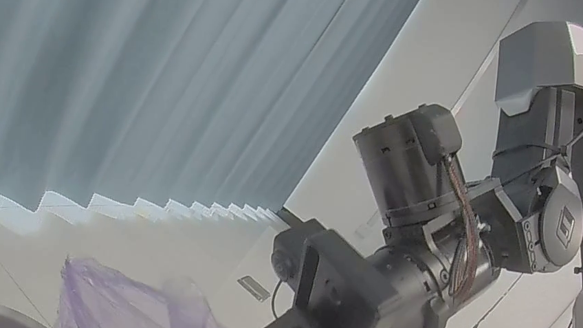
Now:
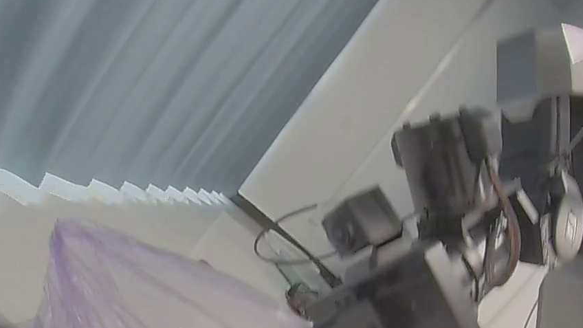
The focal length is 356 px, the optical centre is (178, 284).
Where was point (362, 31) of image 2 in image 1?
[401, 37]
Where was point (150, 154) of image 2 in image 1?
[193, 172]
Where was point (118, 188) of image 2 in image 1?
[163, 206]
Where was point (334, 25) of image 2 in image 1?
[372, 33]
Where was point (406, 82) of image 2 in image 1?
[449, 87]
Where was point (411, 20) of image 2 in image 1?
[449, 24]
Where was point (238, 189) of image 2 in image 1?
[284, 203]
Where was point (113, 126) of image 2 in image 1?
[157, 147]
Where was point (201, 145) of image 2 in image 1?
[245, 161]
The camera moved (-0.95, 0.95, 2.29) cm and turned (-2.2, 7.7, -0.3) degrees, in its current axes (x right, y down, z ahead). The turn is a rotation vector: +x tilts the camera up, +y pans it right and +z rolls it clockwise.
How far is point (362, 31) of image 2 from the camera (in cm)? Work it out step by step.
Match in image 1: (401, 37)
Lens distortion: too large to triangulate
Depth by eye ≈ 198.0 cm
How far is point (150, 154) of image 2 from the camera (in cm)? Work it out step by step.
Match in image 1: (193, 172)
Lens distortion: small
Without the rotation = (193, 172) rotated by (2.2, -7.7, 0.3) degrees = (146, 156)
Shift in x = 146 − 150 = -4 px, too small to triangulate
Depth by eye ≈ 132.2 cm
